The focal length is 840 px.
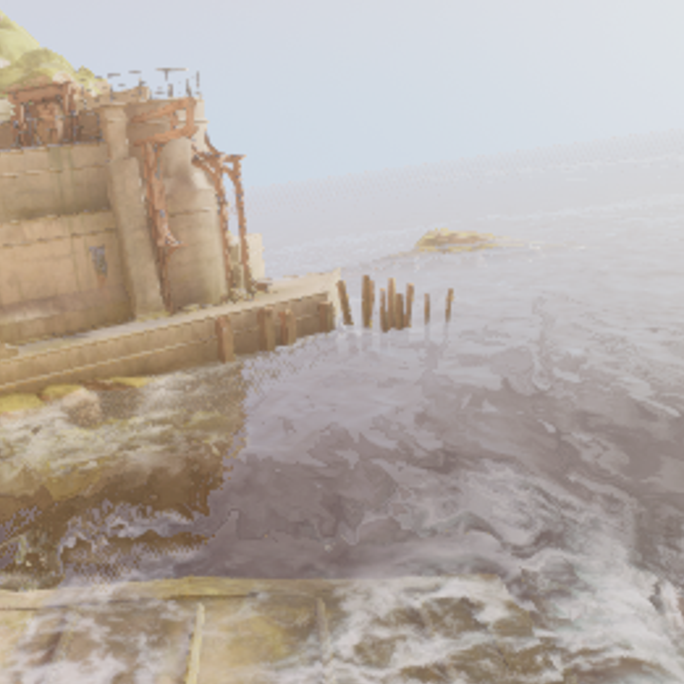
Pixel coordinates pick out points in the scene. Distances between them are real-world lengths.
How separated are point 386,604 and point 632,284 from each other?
107ft

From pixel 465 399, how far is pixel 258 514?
30.4ft

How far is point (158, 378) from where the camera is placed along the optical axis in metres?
26.3

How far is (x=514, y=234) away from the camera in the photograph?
232ft

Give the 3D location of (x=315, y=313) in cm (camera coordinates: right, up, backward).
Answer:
(-111, 92, -3027)

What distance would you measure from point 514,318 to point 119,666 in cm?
2808

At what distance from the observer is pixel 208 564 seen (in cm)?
1451

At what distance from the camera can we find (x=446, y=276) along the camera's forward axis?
5043cm

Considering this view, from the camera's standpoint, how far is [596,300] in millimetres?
38136

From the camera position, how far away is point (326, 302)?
30172 millimetres

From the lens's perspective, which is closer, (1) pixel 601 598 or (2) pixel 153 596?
(2) pixel 153 596

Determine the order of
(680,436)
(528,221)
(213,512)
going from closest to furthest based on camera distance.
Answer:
(213,512), (680,436), (528,221)

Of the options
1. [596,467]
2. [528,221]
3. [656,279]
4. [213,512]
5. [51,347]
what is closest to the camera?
[213,512]

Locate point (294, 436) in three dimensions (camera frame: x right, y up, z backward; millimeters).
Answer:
(-1313, -2489, -21977)

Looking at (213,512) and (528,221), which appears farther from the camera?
(528,221)

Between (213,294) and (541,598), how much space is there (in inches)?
783

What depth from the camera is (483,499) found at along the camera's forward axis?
17044 mm

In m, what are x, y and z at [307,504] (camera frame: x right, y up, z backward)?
(-0.75, -3.34, -17.14)

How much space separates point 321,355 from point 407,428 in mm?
9173

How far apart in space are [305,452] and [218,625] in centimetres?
1006

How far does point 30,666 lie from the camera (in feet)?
31.1

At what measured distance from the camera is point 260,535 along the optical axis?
15706mm

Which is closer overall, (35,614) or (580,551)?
(35,614)
